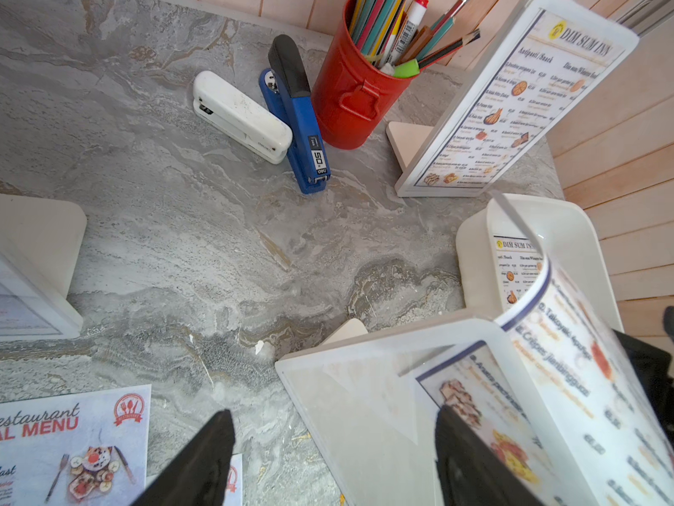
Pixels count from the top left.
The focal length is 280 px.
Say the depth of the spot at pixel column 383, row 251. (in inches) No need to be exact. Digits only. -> 14
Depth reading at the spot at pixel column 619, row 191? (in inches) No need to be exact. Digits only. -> 22
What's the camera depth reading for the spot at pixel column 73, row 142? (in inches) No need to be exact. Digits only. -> 10
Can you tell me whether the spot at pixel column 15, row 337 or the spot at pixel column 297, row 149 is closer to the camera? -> spot at pixel column 15, row 337
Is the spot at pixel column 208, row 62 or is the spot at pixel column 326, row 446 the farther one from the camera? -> spot at pixel column 208, row 62
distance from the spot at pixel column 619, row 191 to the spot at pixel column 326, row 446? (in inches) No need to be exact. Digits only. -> 27
